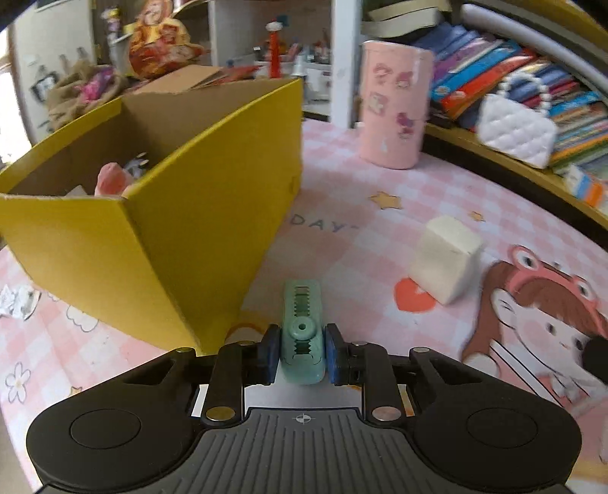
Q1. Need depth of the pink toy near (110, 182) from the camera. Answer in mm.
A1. 155 mm

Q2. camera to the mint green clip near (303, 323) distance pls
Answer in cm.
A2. 14.0 cm

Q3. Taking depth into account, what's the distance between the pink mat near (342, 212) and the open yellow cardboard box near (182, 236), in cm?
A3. 19.0 cm

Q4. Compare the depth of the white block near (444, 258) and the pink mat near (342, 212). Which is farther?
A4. the pink mat

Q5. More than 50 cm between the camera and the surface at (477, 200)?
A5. no

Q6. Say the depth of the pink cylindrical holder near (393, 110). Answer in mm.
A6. 295 mm

